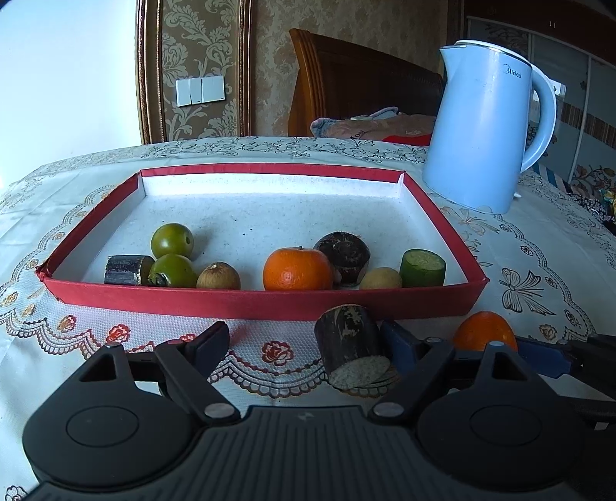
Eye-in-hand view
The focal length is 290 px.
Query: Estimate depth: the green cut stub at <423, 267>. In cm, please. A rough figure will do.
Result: 18 cm
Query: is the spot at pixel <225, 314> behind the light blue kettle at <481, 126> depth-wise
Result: no
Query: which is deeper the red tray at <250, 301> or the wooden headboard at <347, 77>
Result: the wooden headboard
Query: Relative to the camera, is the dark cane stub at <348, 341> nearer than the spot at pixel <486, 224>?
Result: yes
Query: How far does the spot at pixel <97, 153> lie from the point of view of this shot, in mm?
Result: 513 mm
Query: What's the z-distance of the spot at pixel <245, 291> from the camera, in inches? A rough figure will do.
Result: 6 in
